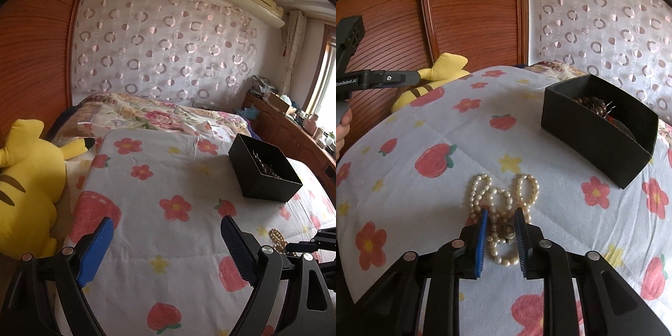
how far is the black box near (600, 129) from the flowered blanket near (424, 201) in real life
7.1 in
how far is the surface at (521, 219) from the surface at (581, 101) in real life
7.7 in
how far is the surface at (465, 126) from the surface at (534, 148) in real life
3.8 in
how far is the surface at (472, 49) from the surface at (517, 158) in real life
35.8 in
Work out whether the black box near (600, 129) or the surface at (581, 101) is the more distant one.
The surface at (581, 101)
